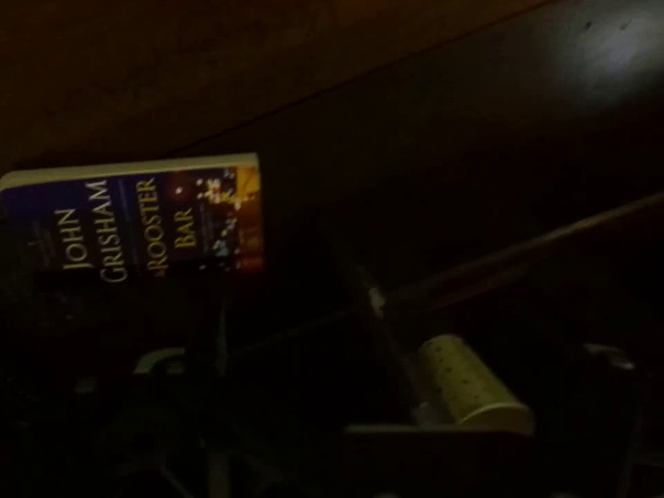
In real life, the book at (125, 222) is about 19.0 centimetres long.
